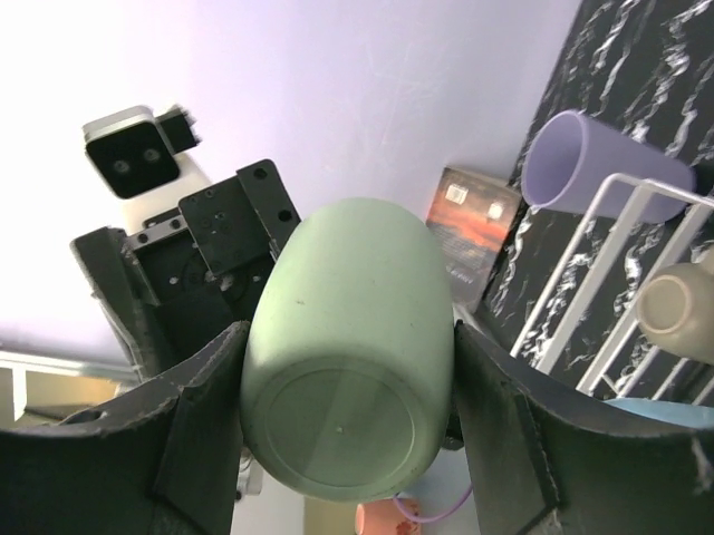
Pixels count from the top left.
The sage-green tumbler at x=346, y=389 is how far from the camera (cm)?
~10.7 cm
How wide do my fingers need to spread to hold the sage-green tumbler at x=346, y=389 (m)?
~0.055 m
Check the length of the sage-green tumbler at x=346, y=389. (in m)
~0.104 m
